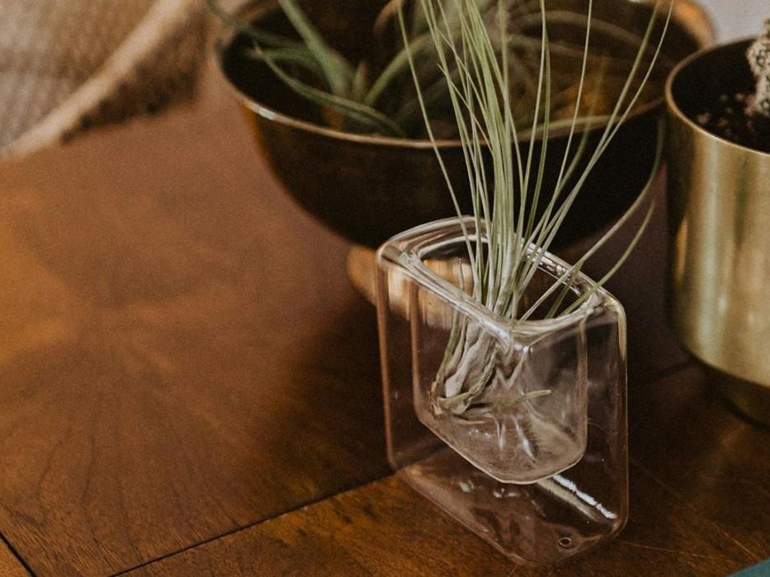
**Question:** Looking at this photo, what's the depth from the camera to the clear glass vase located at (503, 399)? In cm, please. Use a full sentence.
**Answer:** The distance from the camera to the clear glass vase located at (503, 399) comes out to 67.4 cm.

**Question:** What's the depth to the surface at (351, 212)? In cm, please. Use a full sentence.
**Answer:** In this image, the depth of the surface at (351, 212) is roughly 79.0 cm.

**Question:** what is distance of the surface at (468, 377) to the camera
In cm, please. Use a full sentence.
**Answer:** Relative to the camera, the surface at (468, 377) sits at a depth of 67.7 cm.

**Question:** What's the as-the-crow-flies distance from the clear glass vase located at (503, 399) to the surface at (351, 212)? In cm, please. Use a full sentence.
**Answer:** As the crow flies, the clear glass vase located at (503, 399) to the surface at (351, 212) is 15.1 cm.

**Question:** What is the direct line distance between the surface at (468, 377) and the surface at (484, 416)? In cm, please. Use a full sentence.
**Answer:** The segment joining the surface at (468, 377) and the surface at (484, 416) has a length of 1.6 cm.

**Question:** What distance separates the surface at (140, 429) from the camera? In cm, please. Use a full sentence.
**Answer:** The range from the camera to the surface at (140, 429) is 76.5 cm.

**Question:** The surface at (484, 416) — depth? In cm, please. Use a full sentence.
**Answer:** The surface at (484, 416) has a depth from the camera of 68.3 cm.

